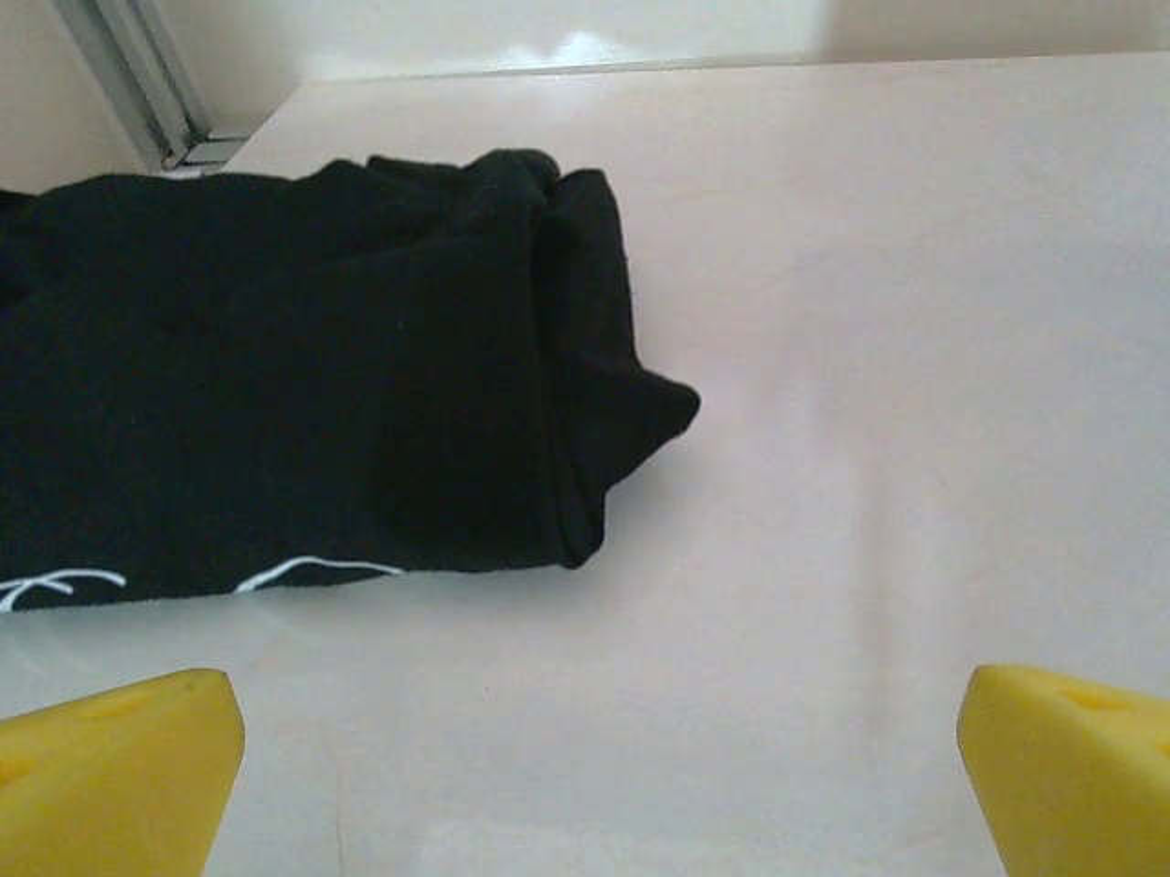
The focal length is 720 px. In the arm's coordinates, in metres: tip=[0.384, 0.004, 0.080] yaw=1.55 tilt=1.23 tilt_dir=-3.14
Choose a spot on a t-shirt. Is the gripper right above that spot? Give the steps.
T-shirt: pixel (295, 366)
Where the gripper would land: (618, 853)
Gap right in the picture ~ -0.072 m
Gap up in the picture ~ 0.091 m
Picture right, in the arm's axes = (cos(yaw), sin(yaw)) = (cos(1.55), sin(1.55)) = (0.021, 1.000)
Picture up, in the arm's axes = (-sin(yaw), cos(yaw)) = (-1.000, 0.021)
Move = gap right * picture right + gap up * picture up = -0.072 * (0.021, 1.000) + 0.091 * (-1.000, 0.021) = (-0.093, -0.070) m
Target = tip + move = (0.384, 0.004) + (-0.093, -0.070) = (0.291, -0.066) m
Length of the move = sqrt((-0.093)**2 + (-0.070)**2) = 0.116 m
Lined up (within 0.02 m)? 0.116 >= 0.02, so no
